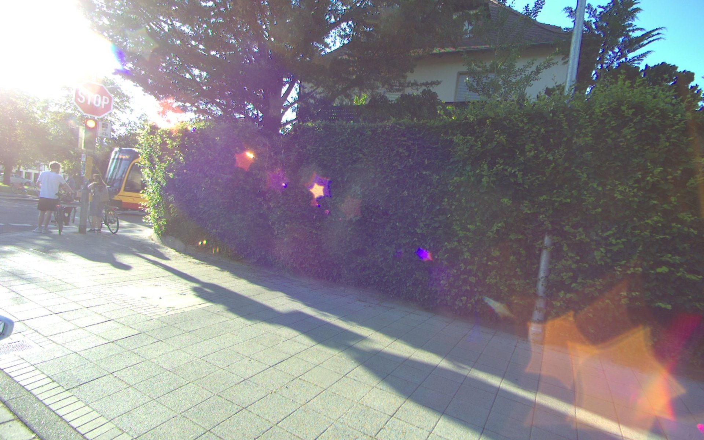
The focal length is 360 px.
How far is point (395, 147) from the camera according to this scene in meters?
5.70

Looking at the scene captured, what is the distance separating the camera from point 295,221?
6.68 meters

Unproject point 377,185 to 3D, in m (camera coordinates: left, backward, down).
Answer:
(-0.39, -5.83, -0.69)

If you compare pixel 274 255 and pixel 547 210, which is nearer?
pixel 547 210

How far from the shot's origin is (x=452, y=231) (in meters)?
5.37

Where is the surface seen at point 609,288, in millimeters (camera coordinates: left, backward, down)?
(-3108, -4402, 689)

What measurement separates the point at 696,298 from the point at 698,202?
1025 mm

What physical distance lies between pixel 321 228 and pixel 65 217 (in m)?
7.43

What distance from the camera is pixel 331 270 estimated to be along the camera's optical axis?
6.54 metres

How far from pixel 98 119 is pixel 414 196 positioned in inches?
375

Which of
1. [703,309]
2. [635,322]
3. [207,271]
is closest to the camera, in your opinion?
[703,309]

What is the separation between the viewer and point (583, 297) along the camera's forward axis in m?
4.52

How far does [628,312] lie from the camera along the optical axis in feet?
14.4

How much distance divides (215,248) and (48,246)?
3.52 metres

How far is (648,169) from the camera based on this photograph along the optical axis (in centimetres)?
415

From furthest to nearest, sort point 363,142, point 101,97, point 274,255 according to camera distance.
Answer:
point 101,97
point 274,255
point 363,142

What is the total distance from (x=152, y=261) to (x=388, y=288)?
4.83 metres

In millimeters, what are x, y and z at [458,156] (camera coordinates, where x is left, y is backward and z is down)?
(-1490, -5136, -1003)

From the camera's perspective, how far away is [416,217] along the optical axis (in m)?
5.58

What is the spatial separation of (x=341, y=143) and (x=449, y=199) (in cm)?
205

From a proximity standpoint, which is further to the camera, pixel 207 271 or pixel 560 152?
pixel 207 271

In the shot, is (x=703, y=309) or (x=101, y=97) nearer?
(x=703, y=309)

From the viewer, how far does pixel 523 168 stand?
4795 mm
